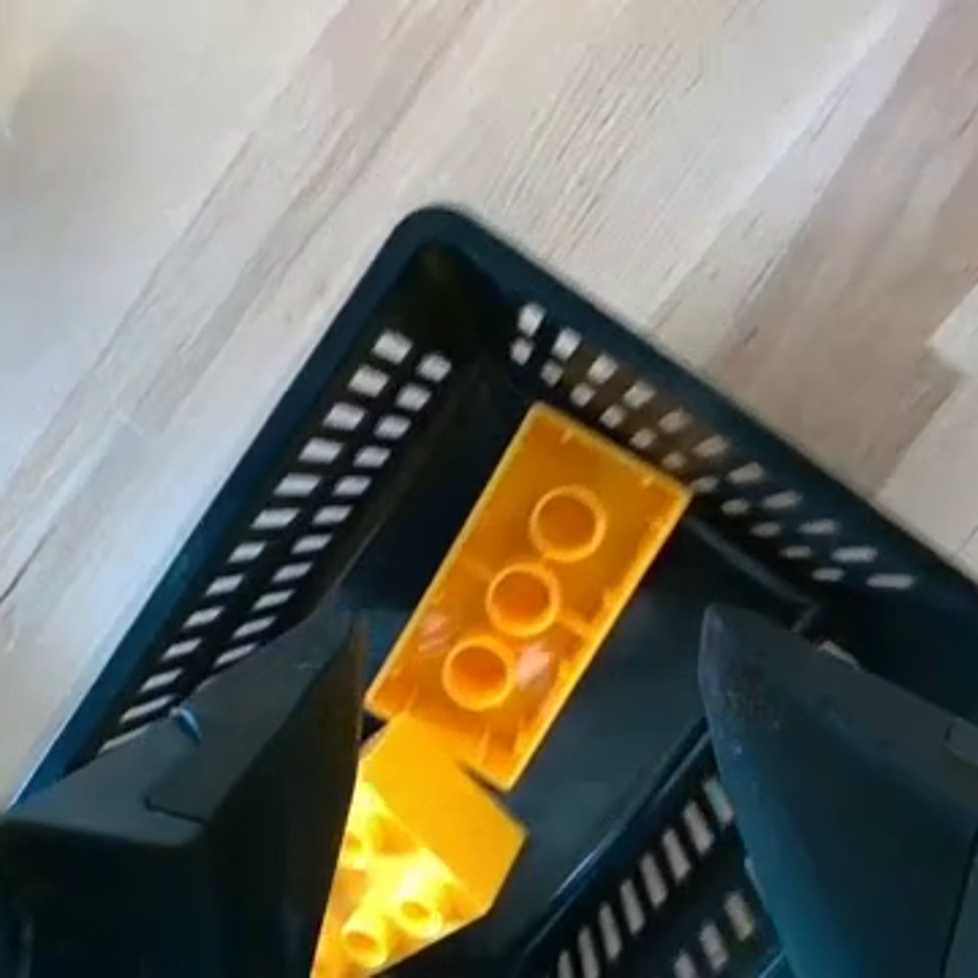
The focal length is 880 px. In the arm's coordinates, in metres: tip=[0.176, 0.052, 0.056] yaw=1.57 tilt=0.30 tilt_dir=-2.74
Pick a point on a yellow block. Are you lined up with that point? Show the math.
Yellow block: at (436, 840)
Going straight down, the gripper lands at: (559, 583)
Gap right in the picture ≈ -0.020 m
Gap up in the picture ≈ -0.040 m
Picture right, in the arm's axes = (cos(yaw), sin(yaw)) = (cos(1.57), sin(1.57)) = (0.001, 1.000)
Picture up, in the arm's axes = (-sin(yaw), cos(yaw)) = (-1.000, 0.001)
Move = gap right * picture right + gap up * picture up = -0.020 * (0.001, 1.000) + (-0.040) * (-1.000, 0.001) = (0.040, -0.020) m
Target = tip + move = (0.176, 0.052) + (0.040, -0.020) = (0.216, 0.032) m
Distance to move = sqrt(0.040^2 + (-0.020)^2) = 0.045 m
Lined up (within 0.02 m)? 0.045 >= 0.02, so no
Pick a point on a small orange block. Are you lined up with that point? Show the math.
Small orange block: at (574, 520)
Going straight down, the gripper lands at: (559, 583)
Gap right in the picture ≈ 0.003 m
Gap up in the picture ≈ 0.012 m
Picture right, in the arm's axes = (cos(yaw), sin(yaw)) = (cos(1.57), sin(1.57)) = (0.001, 1.000)
Picture up, in the arm's axes = (-sin(yaw), cos(yaw)) = (-1.000, 0.001)
Move = gap right * picture right + gap up * picture up = 0.003 * (0.001, 1.000) + 0.012 * (-1.000, 0.001) = (-0.012, 0.003) m
Target = tip + move = (0.176, 0.052) + (-0.012, 0.003) = (0.164, 0.055) m
Distance to move = sqrt((-0.012)^2 + 0.003^2) = 0.012 m
Lined up (within 0.02 m)? 0.012 < 0.02, so yes
